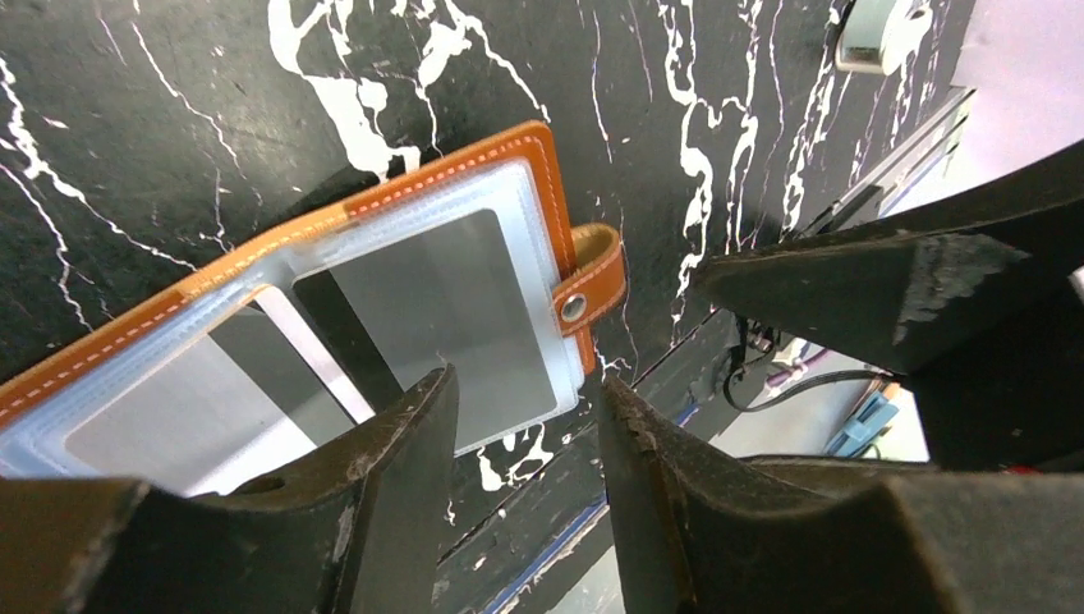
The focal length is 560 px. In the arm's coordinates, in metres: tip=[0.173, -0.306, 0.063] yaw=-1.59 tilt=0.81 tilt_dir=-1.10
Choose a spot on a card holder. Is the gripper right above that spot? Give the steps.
Card holder: at (439, 271)
Going straight down, the gripper lands at: (467, 341)
Offset right in the picture: about -0.006 m
Offset up in the picture: about 0.025 m
Picture right, in the arm's axes = (cos(yaw), sin(yaw)) = (cos(-1.59), sin(-1.59)) = (-0.019, -1.000)
Picture up, in the arm's axes = (-sin(yaw), cos(yaw)) = (1.000, -0.019)
Move = offset right * picture right + offset up * picture up = -0.006 * (-0.019, -1.000) + 0.025 * (1.000, -0.019) = (0.025, 0.006) m
Goal = tip + move = (0.173, -0.306) + (0.025, 0.006) = (0.198, -0.300) m
Distance to move = sqrt(0.025^2 + 0.006^2) = 0.026 m
Lined up (within 0.02 m)? 0.026 >= 0.02, so no
